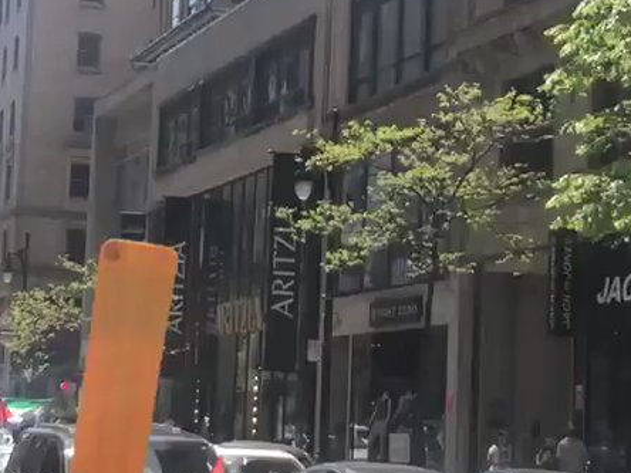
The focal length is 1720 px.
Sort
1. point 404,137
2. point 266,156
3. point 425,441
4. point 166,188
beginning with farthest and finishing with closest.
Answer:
1. point 166,188
2. point 266,156
3. point 425,441
4. point 404,137

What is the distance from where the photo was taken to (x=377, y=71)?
39.5 m

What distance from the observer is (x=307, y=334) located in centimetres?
4264

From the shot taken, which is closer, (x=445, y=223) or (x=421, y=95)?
(x=445, y=223)

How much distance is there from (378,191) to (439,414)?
274 inches

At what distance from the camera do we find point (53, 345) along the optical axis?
72969 millimetres

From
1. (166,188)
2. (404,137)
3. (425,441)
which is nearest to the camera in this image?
(404,137)

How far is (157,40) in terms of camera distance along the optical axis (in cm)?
6222

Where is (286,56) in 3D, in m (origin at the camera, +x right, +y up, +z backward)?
(-0.78, 4.83, -46.06)

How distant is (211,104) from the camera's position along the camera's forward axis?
173 feet

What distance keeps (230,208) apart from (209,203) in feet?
4.63

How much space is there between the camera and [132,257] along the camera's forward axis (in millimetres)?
2612

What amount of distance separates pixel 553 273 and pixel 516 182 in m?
1.67

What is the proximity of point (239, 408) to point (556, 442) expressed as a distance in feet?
67.5

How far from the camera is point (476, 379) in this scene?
33.1 meters

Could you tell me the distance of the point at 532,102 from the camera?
2885cm

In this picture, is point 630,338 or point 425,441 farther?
point 425,441

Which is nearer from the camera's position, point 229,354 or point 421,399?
point 421,399

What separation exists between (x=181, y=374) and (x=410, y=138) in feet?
80.8

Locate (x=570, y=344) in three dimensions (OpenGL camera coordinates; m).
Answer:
(4.70, -1.99, -31.72)

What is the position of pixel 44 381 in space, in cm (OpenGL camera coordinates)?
(-1140, -610, -7274)

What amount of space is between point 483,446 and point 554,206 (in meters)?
13.5

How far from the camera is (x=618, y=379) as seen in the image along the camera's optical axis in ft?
96.7
